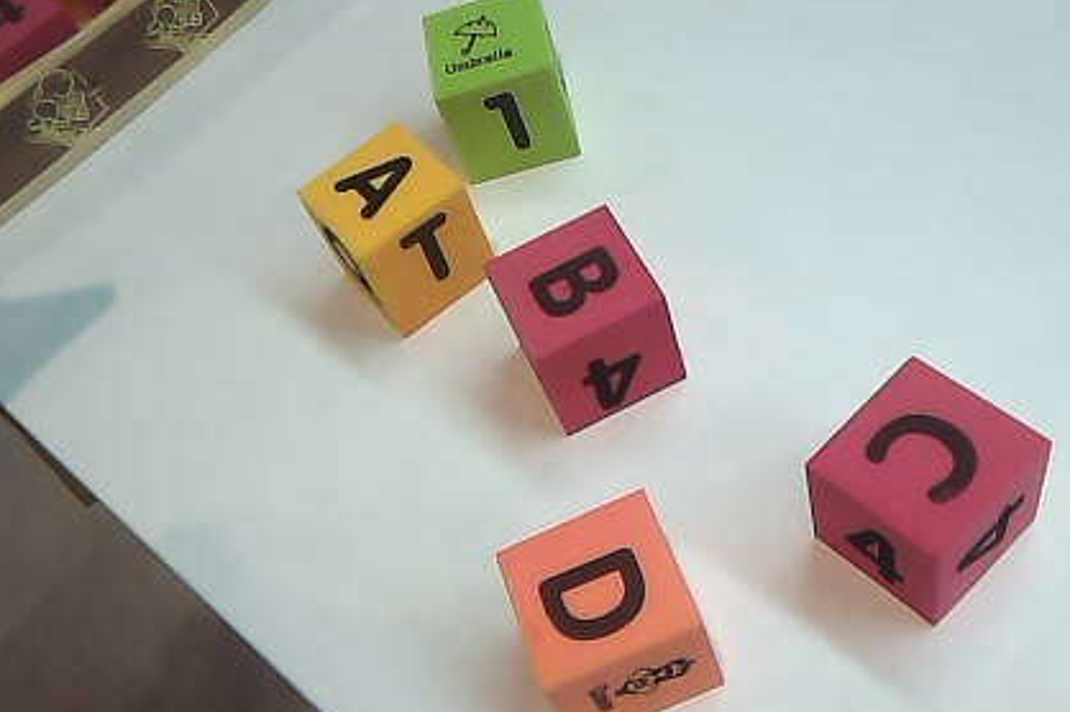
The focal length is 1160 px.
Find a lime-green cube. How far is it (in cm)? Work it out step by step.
Pixel: (495, 65)
Opposite edges: (474, 1), (522, 168)
Size in the image = √((522 − 474)² + (168 − 1)²) = 174 px
True size ≈ 7.0 cm
Distance from the camera = focal length × true size / size in the image = 1160 × 7.0 / 174 = 46.7 cm
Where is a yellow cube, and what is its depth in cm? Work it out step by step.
Pixel: (392, 211)
Opposite edges: (354, 155), (457, 298)
Size in the image = √((457 − 354)² + (298 − 155)²) = 176 px
True size ≈ 6.8 cm
Distance from the camera = focal length × true size / size in the image = 1160 × 6.8 / 176 = 44.8 cm
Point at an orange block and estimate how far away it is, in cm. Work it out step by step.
Pixel: (602, 603)
Opposite edges: (529, 653), (684, 585)
Size in the image = √((684 − 529)² + (653 − 585)²) = 169 px
True size ≈ 5.0 cm
Distance from the camera = focal length × true size / size in the image = 1160 × 5.0 / 169 = 34.3 cm
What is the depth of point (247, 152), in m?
0.556
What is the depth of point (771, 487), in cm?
40.9
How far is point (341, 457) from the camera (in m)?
0.455
